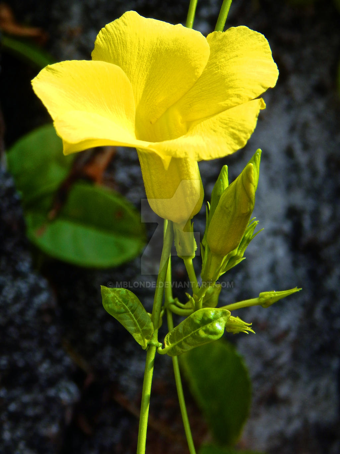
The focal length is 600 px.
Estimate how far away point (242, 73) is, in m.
0.138
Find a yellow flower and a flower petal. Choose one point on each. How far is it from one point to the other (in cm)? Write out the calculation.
Yellow flower: pixel (162, 100), depth ≈ 15.2 cm
Flower petal: pixel (152, 61), depth ≈ 14.9 cm
Difference in the image plane ≈ 0.9 cm
Depth difference = 15.2 − 14.9 = 0.3 cm
Straight-line distance = √(difference in the image plane² + depth difference²) = √(0.9² + 0.3²) = 0.9 cm
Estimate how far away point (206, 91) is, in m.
0.145
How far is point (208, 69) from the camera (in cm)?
14.6
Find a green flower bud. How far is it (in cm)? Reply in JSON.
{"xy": [232, 214], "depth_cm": 14.9}
